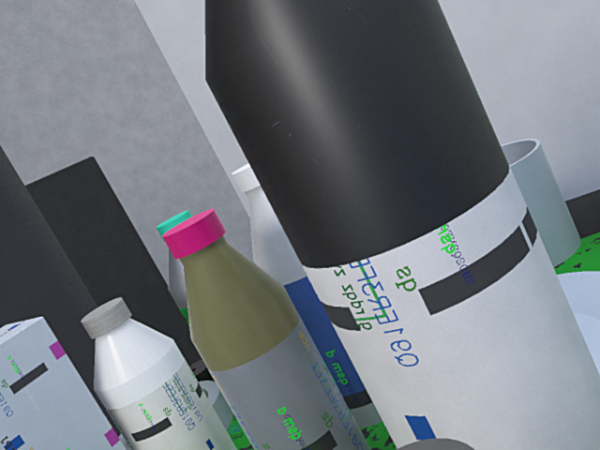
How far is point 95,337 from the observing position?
16.37 inches

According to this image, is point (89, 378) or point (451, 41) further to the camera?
point (89, 378)

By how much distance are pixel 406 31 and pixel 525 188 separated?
12.65 inches

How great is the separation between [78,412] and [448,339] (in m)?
0.270

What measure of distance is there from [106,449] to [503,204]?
0.998ft

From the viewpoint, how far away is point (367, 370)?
0.239 metres

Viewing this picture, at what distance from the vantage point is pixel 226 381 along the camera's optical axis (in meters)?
0.323

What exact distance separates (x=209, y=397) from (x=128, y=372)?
129 mm

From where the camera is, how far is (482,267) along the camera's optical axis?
0.211 m

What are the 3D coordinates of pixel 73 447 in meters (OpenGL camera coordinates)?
(-0.138, -0.135, -0.387)

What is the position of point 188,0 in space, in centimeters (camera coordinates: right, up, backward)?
(-14.3, 28.8, -81.8)

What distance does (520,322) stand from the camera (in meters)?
0.217

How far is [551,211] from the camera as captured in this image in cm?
49.5

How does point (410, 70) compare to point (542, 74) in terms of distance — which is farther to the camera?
point (542, 74)

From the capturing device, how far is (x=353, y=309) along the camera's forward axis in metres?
0.226

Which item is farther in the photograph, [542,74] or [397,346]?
[542,74]

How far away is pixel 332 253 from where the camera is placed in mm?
219

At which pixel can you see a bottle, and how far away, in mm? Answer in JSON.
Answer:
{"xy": [258, 346], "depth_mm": 314}
